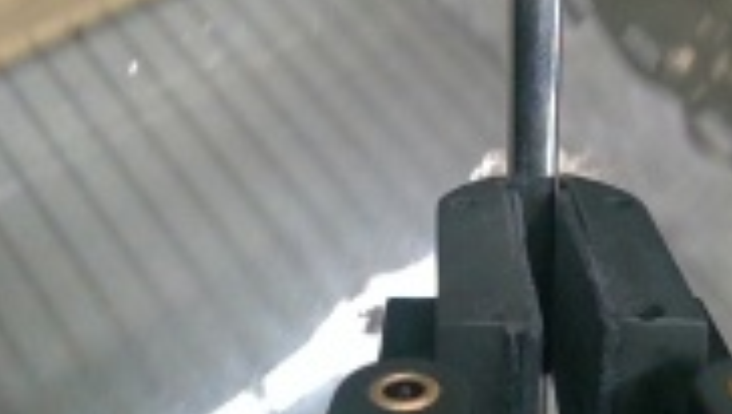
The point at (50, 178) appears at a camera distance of 8.7 in.
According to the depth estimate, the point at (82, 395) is 7.6 in from the camera.
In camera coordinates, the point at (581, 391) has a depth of 3.2 in.
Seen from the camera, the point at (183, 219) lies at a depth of 8.5 in.
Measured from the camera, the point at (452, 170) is 8.9 in away.
